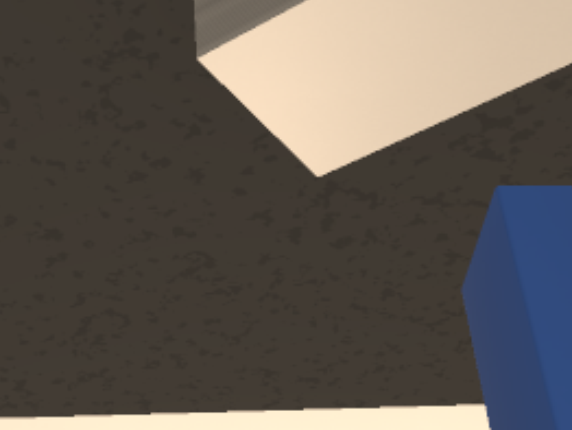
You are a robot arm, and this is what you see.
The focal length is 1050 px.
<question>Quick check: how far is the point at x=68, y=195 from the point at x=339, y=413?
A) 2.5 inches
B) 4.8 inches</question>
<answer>B)</answer>
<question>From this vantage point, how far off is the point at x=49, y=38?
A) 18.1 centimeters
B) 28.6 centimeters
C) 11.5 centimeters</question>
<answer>A)</answer>
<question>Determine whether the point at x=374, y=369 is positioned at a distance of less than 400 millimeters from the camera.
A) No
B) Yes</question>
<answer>B)</answer>
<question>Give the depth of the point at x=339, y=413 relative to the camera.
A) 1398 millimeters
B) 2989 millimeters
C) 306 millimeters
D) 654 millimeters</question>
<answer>C)</answer>
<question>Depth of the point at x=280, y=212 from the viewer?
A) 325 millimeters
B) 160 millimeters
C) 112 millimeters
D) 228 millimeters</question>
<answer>D)</answer>
